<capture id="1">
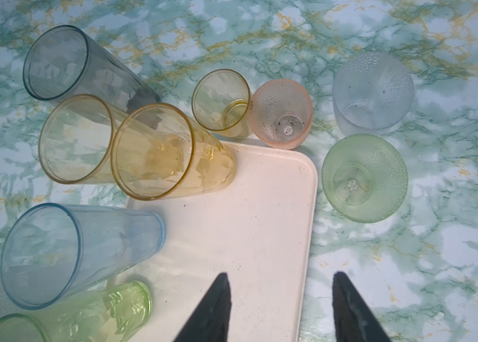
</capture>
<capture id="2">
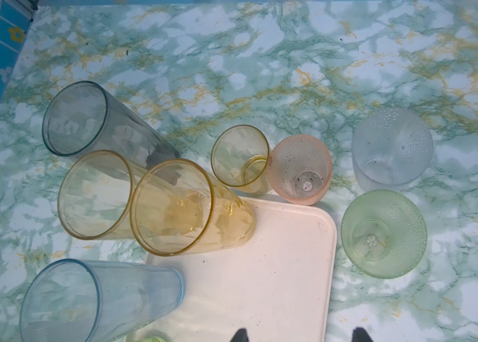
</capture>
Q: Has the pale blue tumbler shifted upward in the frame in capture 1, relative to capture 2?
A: yes
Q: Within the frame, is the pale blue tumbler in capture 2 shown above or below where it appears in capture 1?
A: below
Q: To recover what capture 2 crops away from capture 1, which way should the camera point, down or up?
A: down
